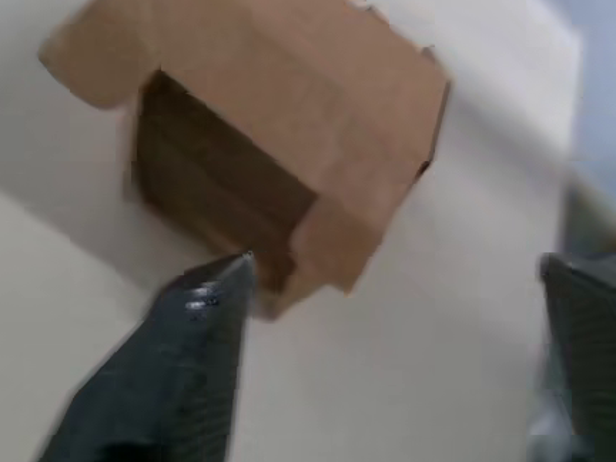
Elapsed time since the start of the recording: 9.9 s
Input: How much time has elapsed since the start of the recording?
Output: 9.9 s.
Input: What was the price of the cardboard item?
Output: The photo cannot tell this.
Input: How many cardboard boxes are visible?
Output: One.
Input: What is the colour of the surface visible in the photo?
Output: White or off-white.
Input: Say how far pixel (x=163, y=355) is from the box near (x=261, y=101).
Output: 4.1 inches
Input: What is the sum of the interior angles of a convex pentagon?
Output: The interior angles of a convex pentagon sum to 540 degrees.
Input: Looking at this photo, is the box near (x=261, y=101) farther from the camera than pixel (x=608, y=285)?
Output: yes
